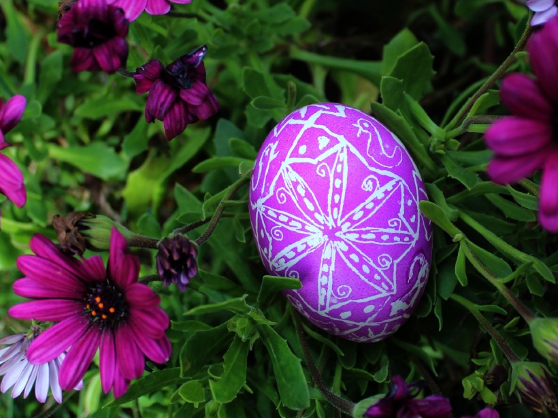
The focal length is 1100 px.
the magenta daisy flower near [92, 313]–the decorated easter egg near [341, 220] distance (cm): 6.6
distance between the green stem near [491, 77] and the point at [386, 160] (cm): 3.4
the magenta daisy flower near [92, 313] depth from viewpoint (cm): 27.0
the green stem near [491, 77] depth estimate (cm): 27.6
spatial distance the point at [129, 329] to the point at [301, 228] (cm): 4.9
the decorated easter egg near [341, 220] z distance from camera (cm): 27.6
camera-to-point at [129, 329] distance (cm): 26.1
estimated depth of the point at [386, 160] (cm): 28.2
